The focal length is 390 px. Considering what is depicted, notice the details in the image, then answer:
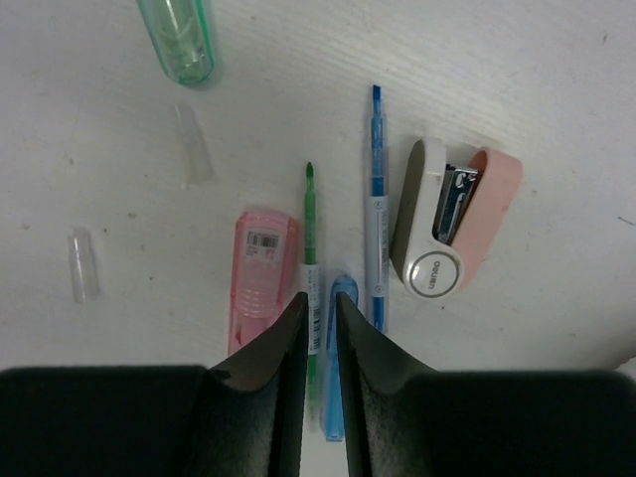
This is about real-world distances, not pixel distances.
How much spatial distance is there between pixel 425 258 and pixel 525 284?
69 millimetres

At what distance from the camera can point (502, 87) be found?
0.161 meters

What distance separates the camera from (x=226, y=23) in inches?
5.96

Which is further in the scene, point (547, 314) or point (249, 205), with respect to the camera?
point (547, 314)

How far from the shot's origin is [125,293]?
0.623 feet

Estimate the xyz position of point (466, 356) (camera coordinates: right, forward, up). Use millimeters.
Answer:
(74, 206, -59)

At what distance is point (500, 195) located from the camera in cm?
15.3

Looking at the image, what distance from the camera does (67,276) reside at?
187 mm

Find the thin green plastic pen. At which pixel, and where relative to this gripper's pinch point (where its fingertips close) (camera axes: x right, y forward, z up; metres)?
(310,229), offset (-0.005, 0.027, 0.025)

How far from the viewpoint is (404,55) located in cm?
15.6

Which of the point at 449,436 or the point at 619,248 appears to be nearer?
the point at 449,436

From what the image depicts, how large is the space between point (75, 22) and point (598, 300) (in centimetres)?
26.7

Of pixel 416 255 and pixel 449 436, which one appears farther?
pixel 416 255

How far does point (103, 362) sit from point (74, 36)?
154 millimetres

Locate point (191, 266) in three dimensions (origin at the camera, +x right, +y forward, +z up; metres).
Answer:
(-0.064, 0.186, -0.011)

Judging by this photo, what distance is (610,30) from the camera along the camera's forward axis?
154mm

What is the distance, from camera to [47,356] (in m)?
0.201

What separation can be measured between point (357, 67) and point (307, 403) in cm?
16.7
